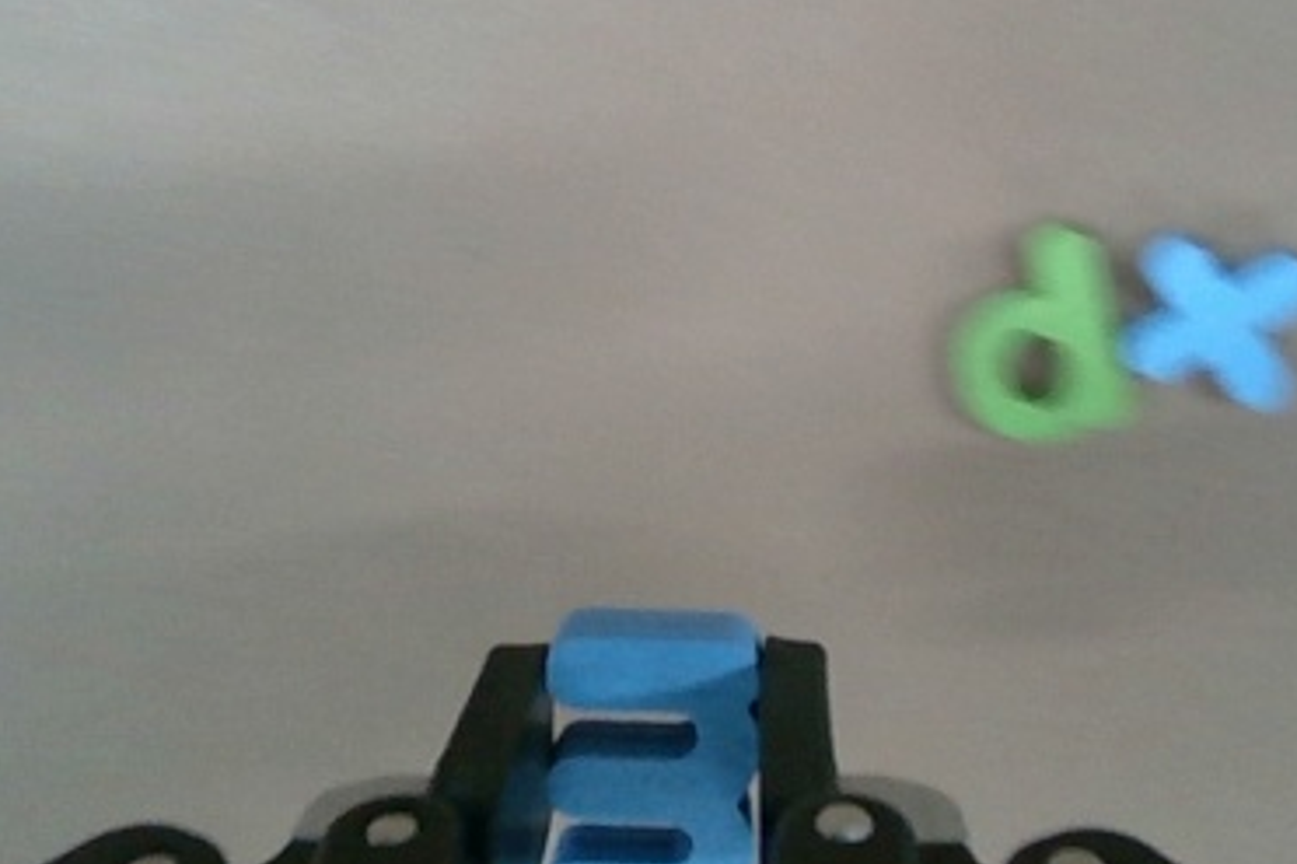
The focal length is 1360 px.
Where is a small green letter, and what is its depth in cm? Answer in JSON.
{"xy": [1061, 313], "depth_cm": 20.9}
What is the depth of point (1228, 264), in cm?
21.2
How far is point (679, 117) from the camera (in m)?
0.22
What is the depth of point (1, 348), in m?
0.24
